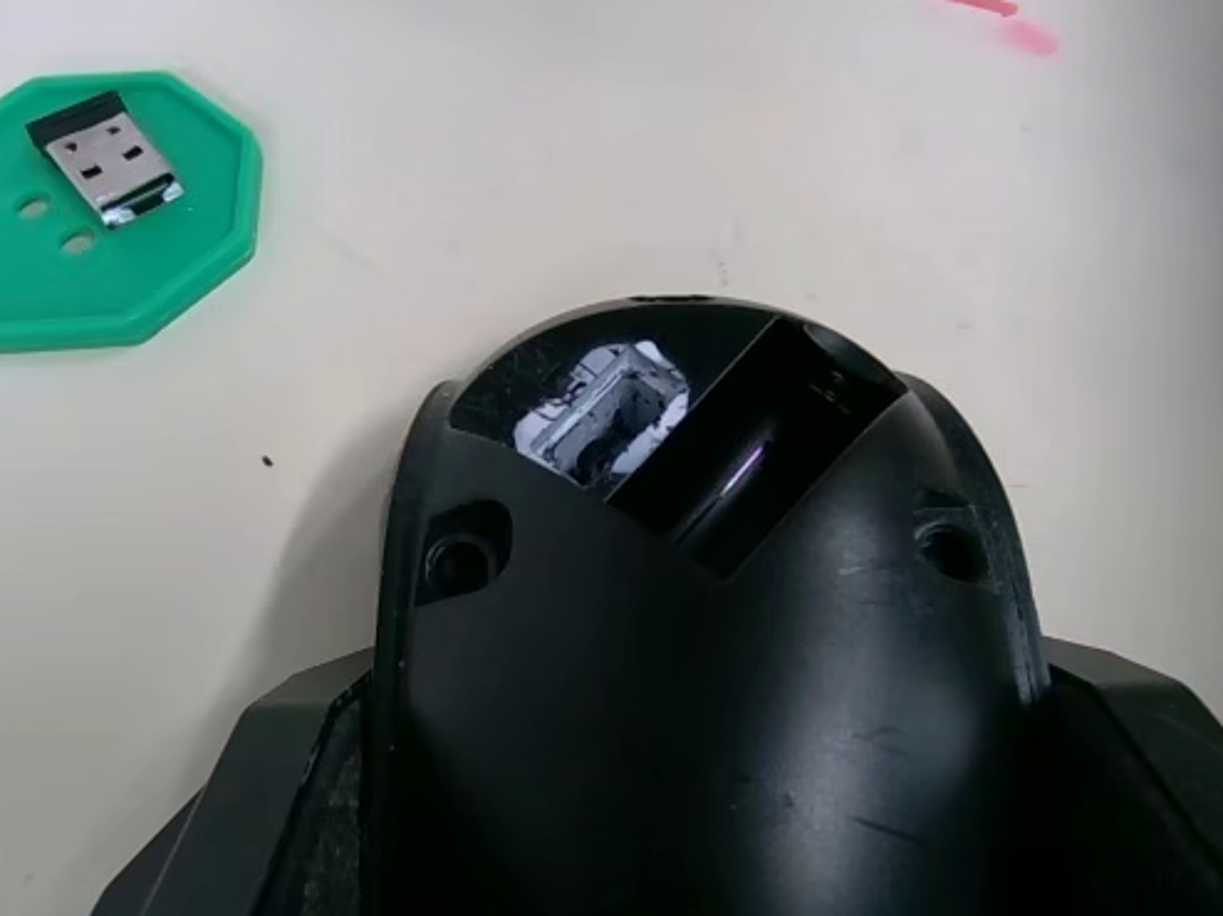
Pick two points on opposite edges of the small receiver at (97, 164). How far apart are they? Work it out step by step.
Actual size ≈ 1.3 cm
Opposite edges: (69, 185), (142, 133)
Size in the image = √((142 − 69)² + (185 − 133)²) = 90 px
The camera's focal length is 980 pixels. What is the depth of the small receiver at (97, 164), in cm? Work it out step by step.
Depth = focal length × actual size / size in the image = 980 × 1.3 / 90 = 14.2 cm
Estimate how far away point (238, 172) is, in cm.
13.9
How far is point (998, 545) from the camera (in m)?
0.087
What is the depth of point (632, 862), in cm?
7.6
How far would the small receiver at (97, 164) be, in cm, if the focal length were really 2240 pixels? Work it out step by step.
Depth = focal length × actual size / size in the image = 2240 × 1.3 / 90 = 32.4 cm
